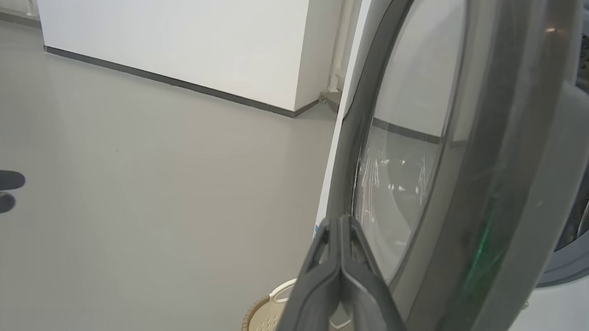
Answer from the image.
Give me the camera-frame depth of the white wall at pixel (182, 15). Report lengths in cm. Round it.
153 cm
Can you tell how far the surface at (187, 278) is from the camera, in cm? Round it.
65 cm
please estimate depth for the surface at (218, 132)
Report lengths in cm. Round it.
131 cm
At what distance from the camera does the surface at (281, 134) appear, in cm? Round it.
140 cm
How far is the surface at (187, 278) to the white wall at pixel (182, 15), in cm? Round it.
134 cm
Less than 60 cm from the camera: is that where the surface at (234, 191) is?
no
